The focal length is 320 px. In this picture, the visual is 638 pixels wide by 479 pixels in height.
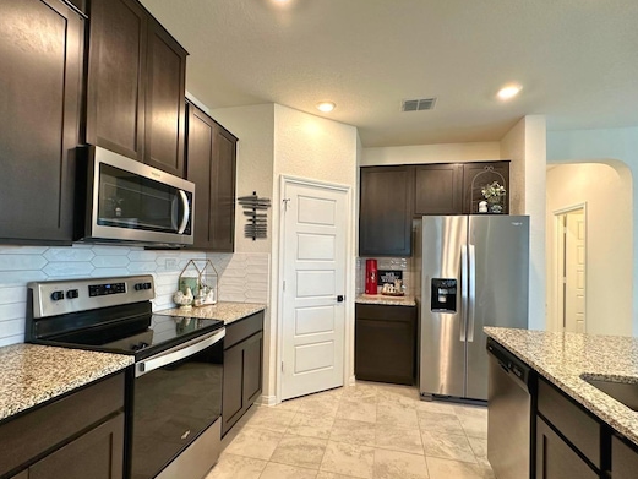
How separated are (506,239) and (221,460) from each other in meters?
3.00

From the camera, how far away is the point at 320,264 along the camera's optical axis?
3.27m

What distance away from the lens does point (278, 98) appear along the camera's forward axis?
2986 millimetres

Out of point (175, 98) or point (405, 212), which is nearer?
point (175, 98)

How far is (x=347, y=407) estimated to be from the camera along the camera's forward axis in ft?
9.64

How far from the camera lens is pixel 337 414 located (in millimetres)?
2790

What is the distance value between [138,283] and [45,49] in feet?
4.46

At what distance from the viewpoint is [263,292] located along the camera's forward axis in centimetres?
295

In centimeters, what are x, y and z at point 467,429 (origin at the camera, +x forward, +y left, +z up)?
(263, -120, -155)

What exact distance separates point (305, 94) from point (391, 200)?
5.34 feet

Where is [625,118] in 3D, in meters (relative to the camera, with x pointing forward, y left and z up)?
(3.33, -3.03, 1.20)

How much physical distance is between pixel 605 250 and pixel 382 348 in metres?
2.97

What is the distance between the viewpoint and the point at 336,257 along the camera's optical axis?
11.1 ft

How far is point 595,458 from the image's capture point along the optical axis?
3.49ft

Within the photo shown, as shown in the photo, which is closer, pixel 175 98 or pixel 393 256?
pixel 175 98

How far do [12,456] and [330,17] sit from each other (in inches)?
94.7

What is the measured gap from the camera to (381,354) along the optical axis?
3.52m

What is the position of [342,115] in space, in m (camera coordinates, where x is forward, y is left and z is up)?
(3.33, -0.23, 1.25)

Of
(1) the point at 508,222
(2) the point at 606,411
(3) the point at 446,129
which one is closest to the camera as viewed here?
(2) the point at 606,411

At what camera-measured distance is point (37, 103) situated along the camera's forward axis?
123 cm

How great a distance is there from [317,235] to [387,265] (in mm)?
1303

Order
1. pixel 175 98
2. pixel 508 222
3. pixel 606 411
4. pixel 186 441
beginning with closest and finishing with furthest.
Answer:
1. pixel 606 411
2. pixel 186 441
3. pixel 175 98
4. pixel 508 222

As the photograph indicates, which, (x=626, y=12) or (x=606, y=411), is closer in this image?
(x=606, y=411)
